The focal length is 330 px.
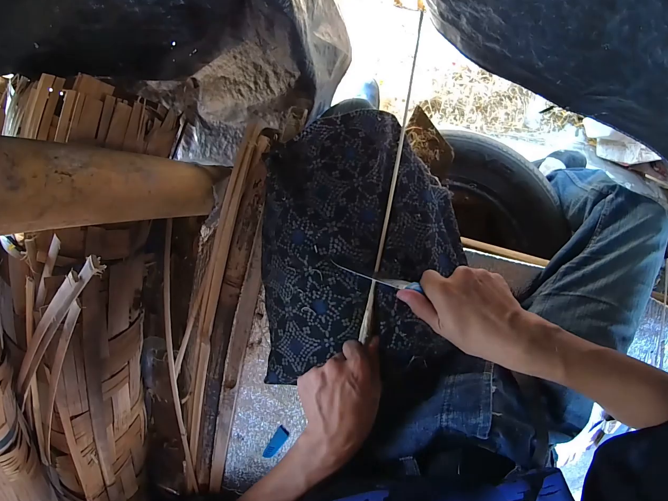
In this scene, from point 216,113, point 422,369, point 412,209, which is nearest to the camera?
point 422,369

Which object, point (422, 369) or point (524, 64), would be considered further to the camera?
point (524, 64)

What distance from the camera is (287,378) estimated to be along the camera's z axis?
0.37 meters

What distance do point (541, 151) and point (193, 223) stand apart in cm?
99.8

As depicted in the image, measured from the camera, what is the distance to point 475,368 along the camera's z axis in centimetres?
33.0

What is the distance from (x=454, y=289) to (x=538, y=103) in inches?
38.12

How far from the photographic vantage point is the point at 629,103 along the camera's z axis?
315 mm

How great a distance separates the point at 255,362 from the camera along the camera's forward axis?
538mm

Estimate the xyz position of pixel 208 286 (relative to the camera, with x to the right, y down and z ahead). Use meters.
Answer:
(-0.211, 0.063, 0.521)

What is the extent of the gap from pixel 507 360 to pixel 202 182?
16.61 inches

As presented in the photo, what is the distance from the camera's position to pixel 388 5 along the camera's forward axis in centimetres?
96.4

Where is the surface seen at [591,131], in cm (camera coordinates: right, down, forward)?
(85.4, -37.6, 77.4)

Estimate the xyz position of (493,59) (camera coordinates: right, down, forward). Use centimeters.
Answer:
(27.0, -32.2, 43.5)

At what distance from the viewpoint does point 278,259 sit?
1.274ft

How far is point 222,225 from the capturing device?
0.49 metres

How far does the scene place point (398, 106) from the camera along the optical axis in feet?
2.93

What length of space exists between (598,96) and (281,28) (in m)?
0.52

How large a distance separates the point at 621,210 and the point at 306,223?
1.619 feet

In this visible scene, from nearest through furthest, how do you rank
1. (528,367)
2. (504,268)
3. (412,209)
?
1. (528,367)
2. (412,209)
3. (504,268)

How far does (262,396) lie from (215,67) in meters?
0.65

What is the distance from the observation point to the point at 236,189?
0.48 m

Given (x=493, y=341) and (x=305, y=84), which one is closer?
(x=493, y=341)

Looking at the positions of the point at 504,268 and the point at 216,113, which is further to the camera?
the point at 216,113
